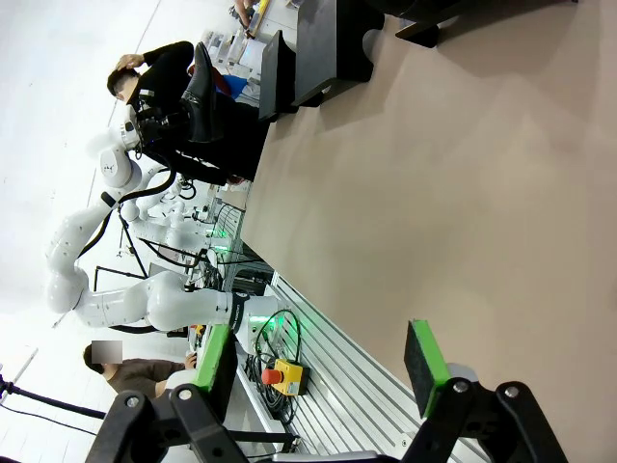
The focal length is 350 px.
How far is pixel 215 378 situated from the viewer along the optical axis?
0.364 feet

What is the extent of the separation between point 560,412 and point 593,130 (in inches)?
7.96

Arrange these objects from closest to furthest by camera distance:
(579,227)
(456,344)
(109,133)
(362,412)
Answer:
(579,227), (456,344), (362,412), (109,133)

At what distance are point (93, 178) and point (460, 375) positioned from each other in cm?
551.8

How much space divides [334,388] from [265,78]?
864 mm

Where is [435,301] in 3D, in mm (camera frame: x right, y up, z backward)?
(121, -61, -318)

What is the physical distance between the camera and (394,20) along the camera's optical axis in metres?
0.505

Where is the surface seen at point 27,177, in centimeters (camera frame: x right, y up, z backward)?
(-430.0, 92.2, -403.6)

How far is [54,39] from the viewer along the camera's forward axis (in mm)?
3775

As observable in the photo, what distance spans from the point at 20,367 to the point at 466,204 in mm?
4396

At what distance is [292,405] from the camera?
0.837m

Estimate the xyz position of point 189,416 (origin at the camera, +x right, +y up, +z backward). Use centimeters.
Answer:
(-3.5, -5.2, -8.9)

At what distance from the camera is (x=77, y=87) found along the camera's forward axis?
4.113 m

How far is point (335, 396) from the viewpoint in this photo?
2.216 ft

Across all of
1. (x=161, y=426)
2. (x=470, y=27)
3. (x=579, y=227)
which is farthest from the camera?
(x=470, y=27)

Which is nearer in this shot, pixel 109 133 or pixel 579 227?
pixel 579 227

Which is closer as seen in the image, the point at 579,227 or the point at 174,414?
the point at 174,414

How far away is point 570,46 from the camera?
20.6cm

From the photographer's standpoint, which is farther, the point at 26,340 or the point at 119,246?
the point at 119,246

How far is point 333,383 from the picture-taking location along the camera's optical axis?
2.274 feet

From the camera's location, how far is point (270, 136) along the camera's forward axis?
112.6 centimetres

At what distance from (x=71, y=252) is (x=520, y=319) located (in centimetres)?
102.1

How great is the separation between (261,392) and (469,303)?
34.11 inches
